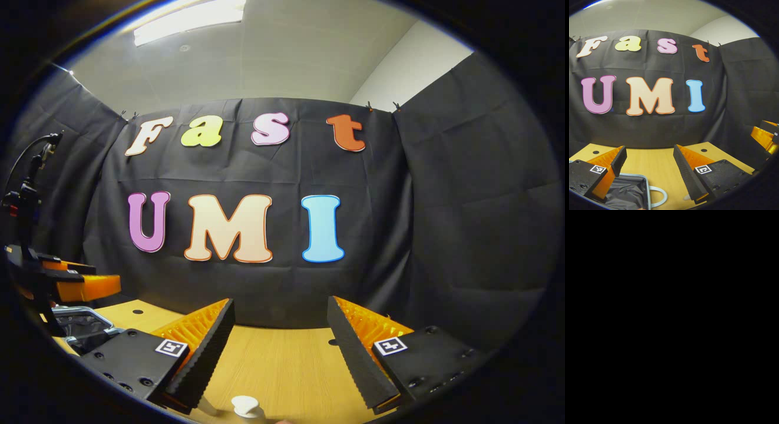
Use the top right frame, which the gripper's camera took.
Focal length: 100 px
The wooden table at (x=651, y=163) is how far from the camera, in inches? 17.8
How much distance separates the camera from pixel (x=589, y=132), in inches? 18.4
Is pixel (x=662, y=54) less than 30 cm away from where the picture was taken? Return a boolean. false
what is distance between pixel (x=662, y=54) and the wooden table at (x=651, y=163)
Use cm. 88.8
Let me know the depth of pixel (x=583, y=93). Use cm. 42.7
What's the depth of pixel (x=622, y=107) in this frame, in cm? 54.1
